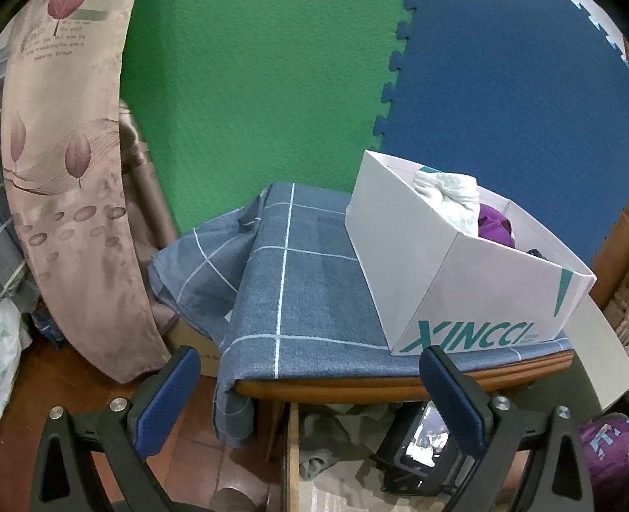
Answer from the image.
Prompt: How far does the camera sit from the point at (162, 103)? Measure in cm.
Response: 45.4

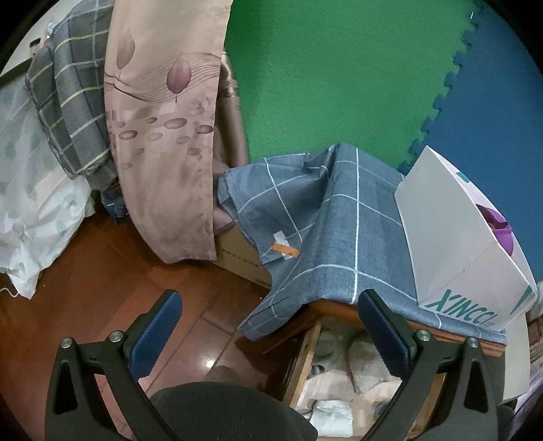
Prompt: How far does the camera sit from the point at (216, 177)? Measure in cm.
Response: 52.3

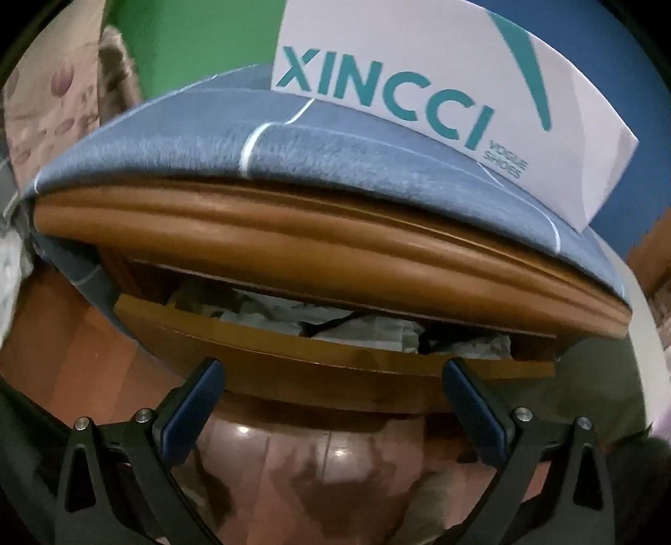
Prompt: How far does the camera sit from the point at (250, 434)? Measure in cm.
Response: 21.0

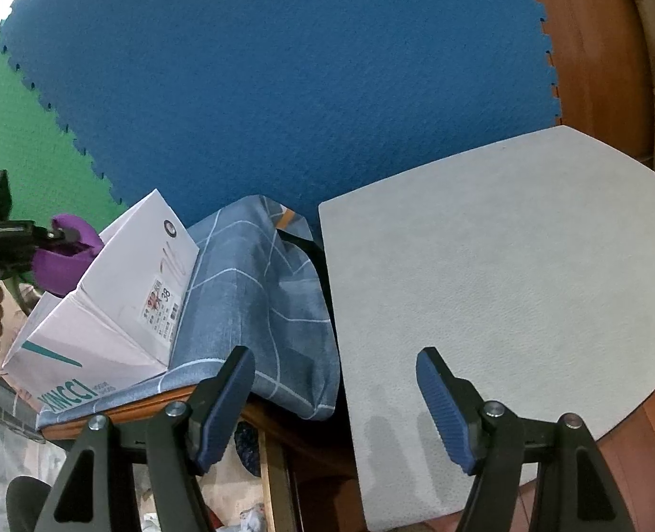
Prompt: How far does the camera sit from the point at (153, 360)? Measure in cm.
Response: 21.9

